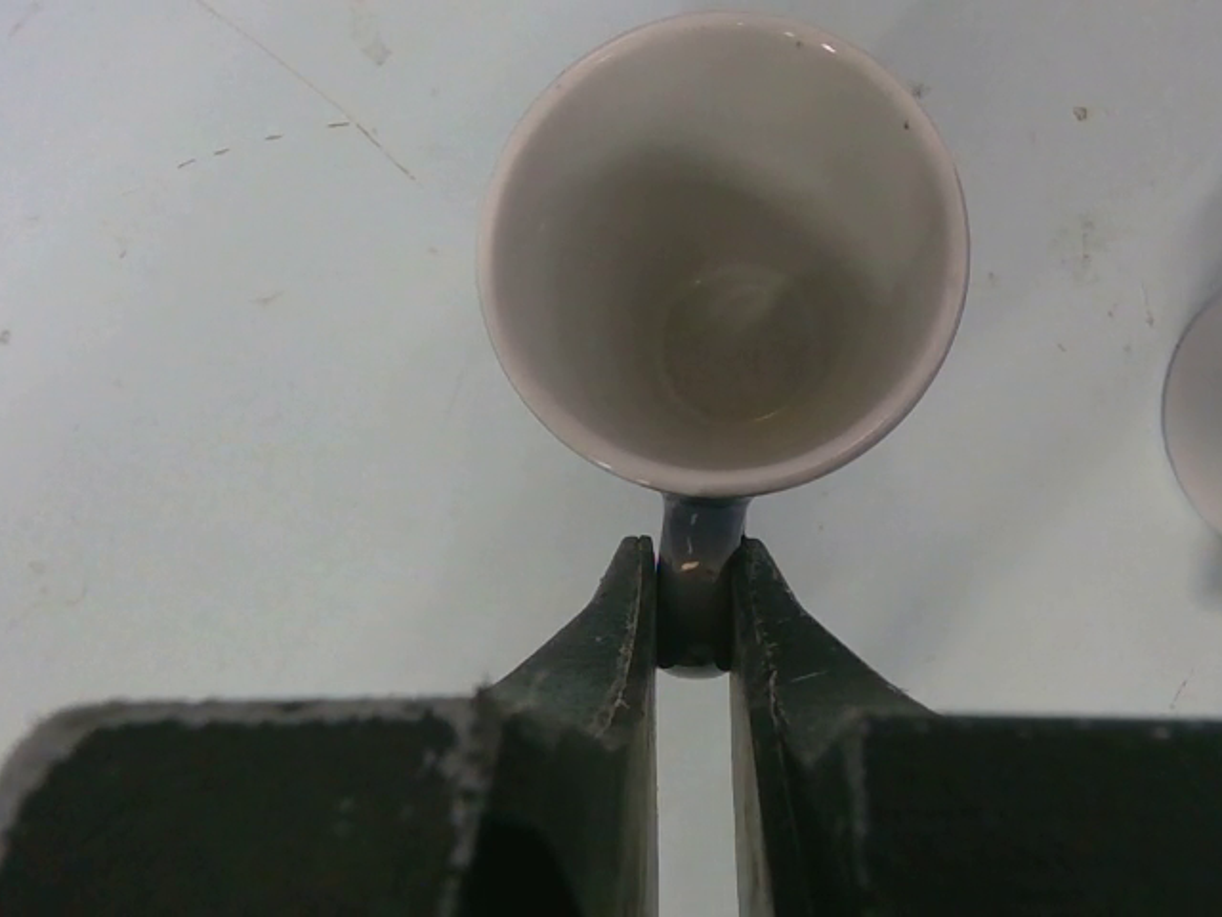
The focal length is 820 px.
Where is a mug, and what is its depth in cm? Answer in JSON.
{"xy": [726, 243], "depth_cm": 15.3}
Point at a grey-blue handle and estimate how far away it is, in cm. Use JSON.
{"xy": [703, 524], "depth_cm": 13.3}
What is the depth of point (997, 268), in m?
0.232
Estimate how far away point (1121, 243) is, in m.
0.231
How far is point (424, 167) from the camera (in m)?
0.235
